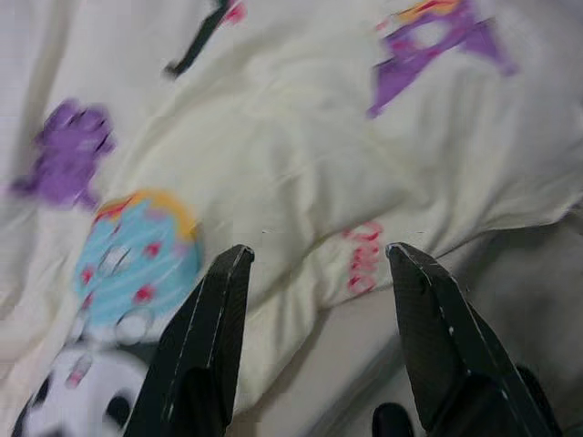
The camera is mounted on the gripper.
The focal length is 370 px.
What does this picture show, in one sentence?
A dark two-finger gripper is poised over a wrinkled, cream-colored cloth printed with colorful cartoon designs.
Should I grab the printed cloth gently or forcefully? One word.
Gently
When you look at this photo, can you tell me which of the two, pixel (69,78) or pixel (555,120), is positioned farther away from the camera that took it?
Pixel (69,78)
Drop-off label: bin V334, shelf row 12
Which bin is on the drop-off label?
Bin V334
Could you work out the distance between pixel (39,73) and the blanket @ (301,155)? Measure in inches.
Roughly 12.2 inches
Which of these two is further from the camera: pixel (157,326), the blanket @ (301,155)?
The blanket @ (301,155)
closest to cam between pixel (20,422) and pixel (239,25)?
Pixel (20,422)
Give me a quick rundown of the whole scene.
A rumpled off-white cloth with colorful cartoon prints covers most of the view, including purple figures, a light blue shape with red spots and a black-and-white face. Two dark gripper fingers reach in from the bottom, open and not holding anything. A plain grayish surface shows at the lower right.
